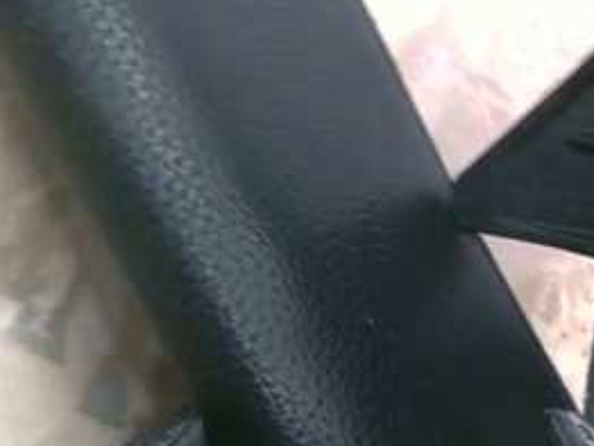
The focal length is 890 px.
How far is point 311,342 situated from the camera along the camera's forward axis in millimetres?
141

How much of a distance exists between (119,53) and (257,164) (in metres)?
0.03

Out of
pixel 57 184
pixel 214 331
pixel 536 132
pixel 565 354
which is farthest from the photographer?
pixel 565 354

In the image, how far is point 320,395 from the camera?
0.14 m

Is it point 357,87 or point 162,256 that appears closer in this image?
point 162,256

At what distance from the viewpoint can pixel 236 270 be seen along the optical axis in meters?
0.14

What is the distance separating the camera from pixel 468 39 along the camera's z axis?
0.27 m

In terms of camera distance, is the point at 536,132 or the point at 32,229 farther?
the point at 536,132

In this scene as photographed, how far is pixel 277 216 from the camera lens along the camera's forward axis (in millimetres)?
148

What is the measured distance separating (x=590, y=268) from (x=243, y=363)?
0.17 meters

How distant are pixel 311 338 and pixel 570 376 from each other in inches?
4.75

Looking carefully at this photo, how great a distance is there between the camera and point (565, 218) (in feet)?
0.60

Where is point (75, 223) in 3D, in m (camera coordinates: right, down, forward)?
(-0.036, 0.000, 0.155)

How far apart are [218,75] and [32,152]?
33mm

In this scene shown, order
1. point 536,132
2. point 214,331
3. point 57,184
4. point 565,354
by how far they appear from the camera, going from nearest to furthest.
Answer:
point 214,331 < point 57,184 < point 536,132 < point 565,354

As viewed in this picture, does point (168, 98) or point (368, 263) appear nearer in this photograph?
point (168, 98)

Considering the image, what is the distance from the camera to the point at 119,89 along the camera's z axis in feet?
0.44

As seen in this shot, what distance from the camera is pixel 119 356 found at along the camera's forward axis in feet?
0.49

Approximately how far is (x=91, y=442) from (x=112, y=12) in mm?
65

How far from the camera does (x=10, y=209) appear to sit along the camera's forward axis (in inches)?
5.84

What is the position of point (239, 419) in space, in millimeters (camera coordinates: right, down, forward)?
(-8, 30, 134)

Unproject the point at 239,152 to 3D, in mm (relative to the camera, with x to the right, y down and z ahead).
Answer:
(-9, -11, 146)
